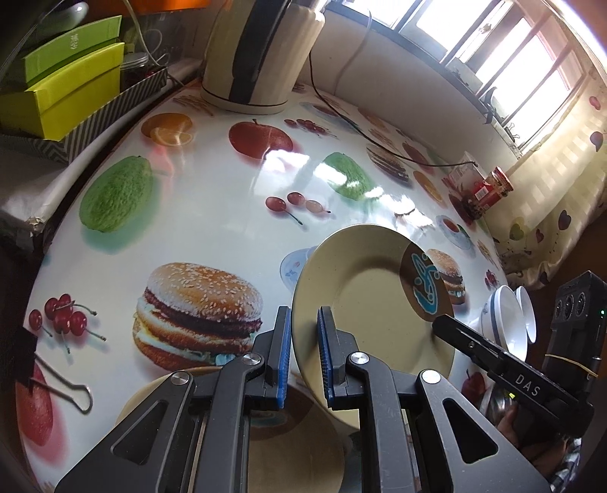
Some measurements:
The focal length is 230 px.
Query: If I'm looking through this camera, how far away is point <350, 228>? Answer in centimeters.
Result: 15.1
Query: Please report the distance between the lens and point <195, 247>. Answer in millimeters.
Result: 169
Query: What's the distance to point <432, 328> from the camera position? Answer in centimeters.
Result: 16.1
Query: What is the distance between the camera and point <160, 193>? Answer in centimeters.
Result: 17.5
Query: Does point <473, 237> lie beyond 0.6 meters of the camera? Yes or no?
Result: No
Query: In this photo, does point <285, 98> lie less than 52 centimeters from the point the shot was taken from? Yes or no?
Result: Yes
